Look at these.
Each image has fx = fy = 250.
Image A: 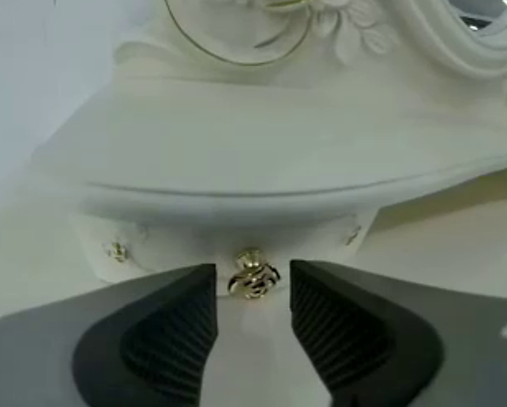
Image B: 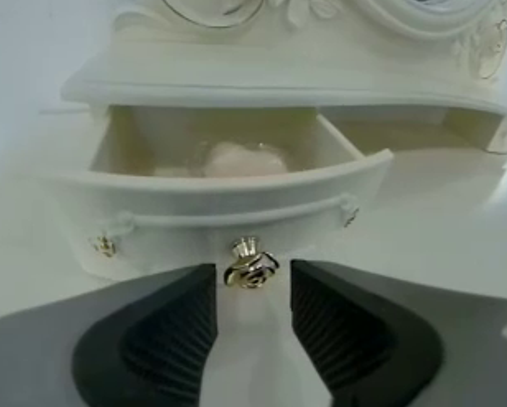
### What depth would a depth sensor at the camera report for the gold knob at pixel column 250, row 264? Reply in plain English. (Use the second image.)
The depth is 0.110 m.

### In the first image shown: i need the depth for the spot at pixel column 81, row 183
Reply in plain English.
Its depth is about 0.074 m.

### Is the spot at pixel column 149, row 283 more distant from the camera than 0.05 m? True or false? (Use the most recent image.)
True

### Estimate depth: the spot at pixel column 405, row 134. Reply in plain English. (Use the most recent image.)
Around 0.339 m.

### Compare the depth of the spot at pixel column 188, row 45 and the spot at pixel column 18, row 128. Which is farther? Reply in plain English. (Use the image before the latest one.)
The spot at pixel column 18, row 128, it's more distant.

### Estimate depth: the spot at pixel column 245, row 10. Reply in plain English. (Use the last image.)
0.197 m.

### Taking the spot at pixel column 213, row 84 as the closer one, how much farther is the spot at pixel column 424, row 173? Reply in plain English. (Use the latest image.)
The spot at pixel column 424, row 173 is 0.144 m farther back.

